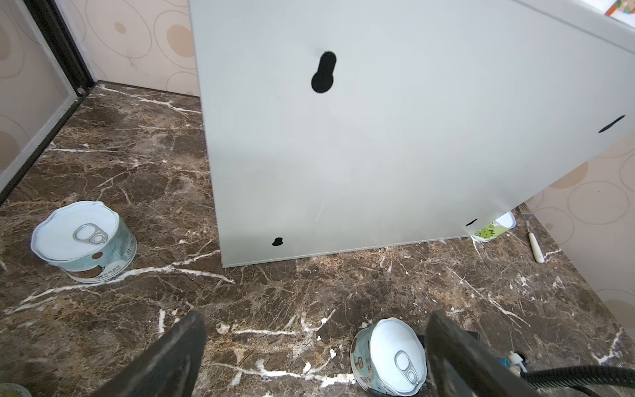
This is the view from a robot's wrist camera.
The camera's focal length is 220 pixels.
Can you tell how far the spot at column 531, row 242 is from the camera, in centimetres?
approximately 54.6 centimetres
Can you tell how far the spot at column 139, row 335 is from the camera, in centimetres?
approximately 26.3 centimetres
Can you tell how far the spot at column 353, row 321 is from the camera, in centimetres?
approximately 33.6 centimetres
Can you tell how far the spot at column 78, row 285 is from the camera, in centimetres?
approximately 27.5 centimetres
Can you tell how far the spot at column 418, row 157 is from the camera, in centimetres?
approximately 22.9 centimetres
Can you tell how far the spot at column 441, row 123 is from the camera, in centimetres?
approximately 19.8 centimetres
